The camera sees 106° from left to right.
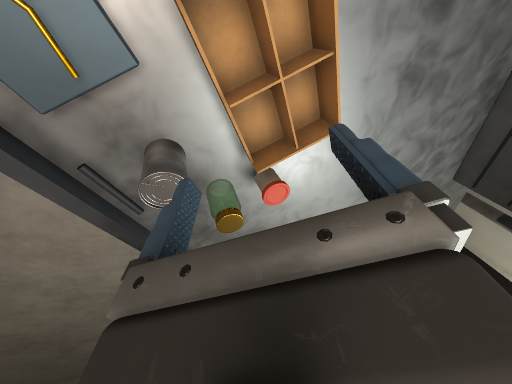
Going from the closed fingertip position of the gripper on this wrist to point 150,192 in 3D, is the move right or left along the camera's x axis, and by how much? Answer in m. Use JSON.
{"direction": "left", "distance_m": 0.127}

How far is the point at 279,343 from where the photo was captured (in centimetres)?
4.4

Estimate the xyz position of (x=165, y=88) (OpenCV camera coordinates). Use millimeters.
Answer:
(-114, -131, 245)

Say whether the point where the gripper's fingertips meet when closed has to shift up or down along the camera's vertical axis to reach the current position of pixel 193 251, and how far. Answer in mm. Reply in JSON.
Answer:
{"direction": "down", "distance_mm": 45}

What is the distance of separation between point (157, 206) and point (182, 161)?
6.7cm

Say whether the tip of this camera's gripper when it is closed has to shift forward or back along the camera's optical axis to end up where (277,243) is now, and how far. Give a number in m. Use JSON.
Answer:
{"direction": "back", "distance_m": 0.088}

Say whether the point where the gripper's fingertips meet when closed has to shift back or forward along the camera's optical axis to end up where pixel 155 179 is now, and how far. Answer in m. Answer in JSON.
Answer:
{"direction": "forward", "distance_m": 0.071}

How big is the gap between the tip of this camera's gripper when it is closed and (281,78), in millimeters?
145

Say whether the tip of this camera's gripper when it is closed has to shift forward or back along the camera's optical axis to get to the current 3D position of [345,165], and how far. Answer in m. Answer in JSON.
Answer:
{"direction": "back", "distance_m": 0.031}

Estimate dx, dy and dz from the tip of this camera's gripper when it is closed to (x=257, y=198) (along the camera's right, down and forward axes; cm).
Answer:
(0.1, 3.6, 27.1)

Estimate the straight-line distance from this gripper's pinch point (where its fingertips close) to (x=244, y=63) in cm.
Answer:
17.8

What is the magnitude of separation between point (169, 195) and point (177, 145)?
0.09 metres

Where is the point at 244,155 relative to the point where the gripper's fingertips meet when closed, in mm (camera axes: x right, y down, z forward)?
(-22, -43, 192)

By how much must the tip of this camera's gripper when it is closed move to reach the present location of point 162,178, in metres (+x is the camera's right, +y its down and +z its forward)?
(-0.111, 0.006, 0.074)

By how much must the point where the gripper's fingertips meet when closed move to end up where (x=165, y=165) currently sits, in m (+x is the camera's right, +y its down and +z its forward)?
(-0.109, -0.009, 0.077)

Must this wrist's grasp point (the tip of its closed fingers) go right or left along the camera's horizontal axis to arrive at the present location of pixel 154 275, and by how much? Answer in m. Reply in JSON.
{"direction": "left", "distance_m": 0.041}

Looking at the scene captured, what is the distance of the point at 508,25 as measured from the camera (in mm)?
358

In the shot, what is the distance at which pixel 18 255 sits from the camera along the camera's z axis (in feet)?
3.92

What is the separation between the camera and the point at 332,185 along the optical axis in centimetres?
48.3

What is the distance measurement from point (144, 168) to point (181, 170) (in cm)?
4.3
